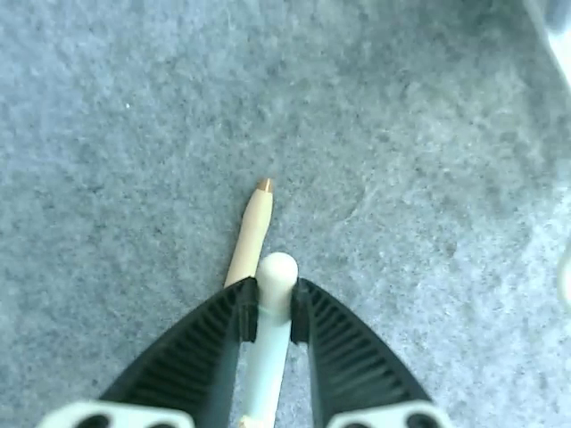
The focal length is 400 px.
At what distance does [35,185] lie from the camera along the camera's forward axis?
0.156 meters

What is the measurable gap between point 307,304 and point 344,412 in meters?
0.041

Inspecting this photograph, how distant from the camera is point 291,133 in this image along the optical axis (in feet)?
0.543

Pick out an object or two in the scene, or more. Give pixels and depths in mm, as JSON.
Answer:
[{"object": "white pen", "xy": [275, 279], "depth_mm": 127}, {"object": "beige pen", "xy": [251, 227], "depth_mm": 159}]

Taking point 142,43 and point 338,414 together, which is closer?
point 338,414

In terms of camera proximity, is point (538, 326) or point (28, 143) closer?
point (28, 143)

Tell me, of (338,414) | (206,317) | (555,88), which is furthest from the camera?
(555,88)

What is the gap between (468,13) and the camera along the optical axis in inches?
6.68

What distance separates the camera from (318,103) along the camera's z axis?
166 millimetres

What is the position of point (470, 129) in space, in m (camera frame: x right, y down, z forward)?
(0.076, -0.037, 0.175)

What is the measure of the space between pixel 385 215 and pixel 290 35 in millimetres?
84

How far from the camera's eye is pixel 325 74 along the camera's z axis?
165 millimetres

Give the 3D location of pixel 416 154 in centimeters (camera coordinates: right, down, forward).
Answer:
(5.2, -2.6, 17.3)

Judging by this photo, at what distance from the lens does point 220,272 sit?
6.59 inches

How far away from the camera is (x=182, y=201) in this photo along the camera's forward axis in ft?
0.534

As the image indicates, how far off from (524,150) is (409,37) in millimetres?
71

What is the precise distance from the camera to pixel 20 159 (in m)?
0.154

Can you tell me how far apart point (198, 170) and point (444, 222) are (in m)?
0.108
